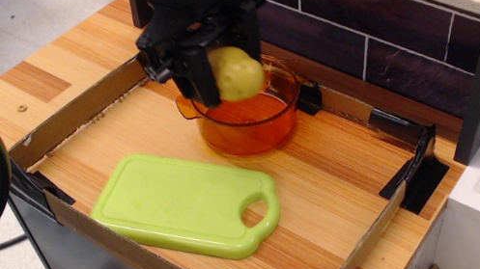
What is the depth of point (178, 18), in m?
0.348
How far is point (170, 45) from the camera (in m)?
0.348
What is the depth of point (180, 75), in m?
0.364
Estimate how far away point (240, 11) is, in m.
0.379
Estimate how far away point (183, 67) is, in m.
0.356
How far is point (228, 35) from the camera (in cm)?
40.0
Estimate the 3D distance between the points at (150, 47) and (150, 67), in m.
0.017
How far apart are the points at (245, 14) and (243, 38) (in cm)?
1.8
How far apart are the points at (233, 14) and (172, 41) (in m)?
0.050
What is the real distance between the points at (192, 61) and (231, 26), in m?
0.047
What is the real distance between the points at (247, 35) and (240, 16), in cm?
1.4
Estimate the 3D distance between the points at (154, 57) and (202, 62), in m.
0.030
